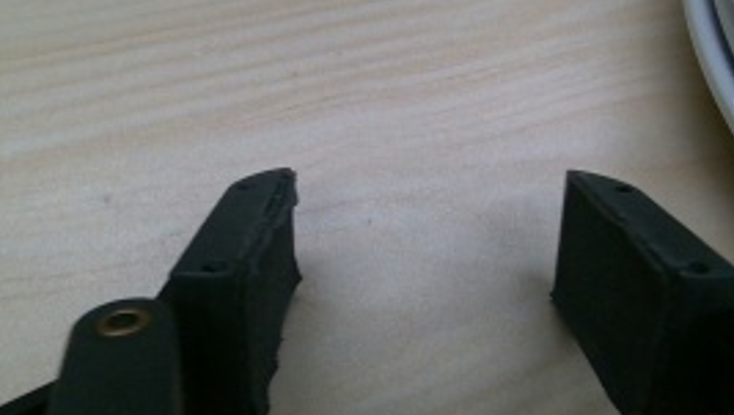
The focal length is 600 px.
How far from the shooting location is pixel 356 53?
138mm

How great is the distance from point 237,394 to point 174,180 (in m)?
0.06

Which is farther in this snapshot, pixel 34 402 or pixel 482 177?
pixel 482 177

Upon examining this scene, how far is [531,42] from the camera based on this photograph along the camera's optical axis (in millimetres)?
139

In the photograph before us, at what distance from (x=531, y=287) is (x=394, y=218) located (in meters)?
0.03

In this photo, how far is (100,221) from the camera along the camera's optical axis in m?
0.12

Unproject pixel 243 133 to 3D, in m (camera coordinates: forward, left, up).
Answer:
(0.128, 0.026, 0.016)

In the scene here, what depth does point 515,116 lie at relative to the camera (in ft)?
0.42

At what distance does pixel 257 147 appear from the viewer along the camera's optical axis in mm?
127

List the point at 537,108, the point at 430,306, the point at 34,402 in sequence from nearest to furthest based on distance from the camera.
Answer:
1. the point at 34,402
2. the point at 430,306
3. the point at 537,108

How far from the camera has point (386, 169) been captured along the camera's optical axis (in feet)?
0.41

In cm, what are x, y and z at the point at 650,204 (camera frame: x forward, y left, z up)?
(8.0, -3.9, 0.0)

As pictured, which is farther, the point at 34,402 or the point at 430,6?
the point at 430,6

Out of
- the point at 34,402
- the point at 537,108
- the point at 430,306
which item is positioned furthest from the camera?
the point at 537,108

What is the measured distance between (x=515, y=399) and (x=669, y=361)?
0.124ft

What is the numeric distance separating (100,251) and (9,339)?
0.070 ft

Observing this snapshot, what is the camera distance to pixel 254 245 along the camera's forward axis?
7.5 cm

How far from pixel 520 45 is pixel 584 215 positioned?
6.7cm

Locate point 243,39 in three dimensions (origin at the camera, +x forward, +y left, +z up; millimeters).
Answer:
(140, 29, 40)

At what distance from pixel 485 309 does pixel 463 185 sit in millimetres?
26

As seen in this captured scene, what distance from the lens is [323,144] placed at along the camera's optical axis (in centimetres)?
12.7

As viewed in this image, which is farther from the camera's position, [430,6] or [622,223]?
[430,6]

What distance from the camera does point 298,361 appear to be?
4.17 inches
